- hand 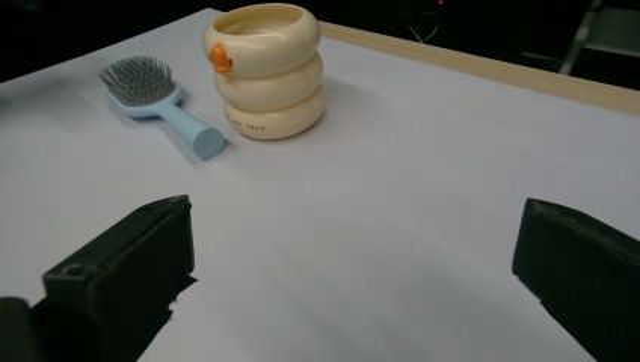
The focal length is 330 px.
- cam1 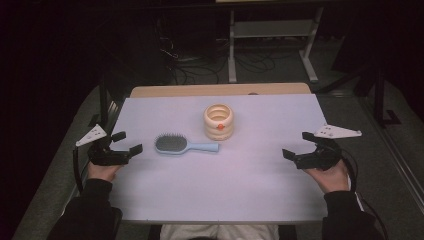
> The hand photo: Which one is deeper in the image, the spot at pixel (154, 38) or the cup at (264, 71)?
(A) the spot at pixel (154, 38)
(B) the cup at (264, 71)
(A)
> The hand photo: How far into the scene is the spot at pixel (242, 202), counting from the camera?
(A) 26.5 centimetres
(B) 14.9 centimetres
(A)
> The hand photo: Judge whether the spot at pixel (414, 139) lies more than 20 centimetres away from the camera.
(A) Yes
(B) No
(A)
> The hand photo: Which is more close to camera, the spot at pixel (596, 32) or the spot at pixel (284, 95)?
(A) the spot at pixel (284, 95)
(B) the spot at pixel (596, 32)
(A)
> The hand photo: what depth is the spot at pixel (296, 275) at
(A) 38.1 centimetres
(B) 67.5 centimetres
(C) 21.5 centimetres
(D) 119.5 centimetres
(C)
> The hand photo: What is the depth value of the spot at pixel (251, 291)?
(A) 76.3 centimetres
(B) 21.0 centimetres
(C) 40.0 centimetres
(B)
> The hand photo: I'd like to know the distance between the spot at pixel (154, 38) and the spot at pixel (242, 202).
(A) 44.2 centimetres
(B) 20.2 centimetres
(A)
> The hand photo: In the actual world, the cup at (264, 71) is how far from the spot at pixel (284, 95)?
2.7 centimetres.
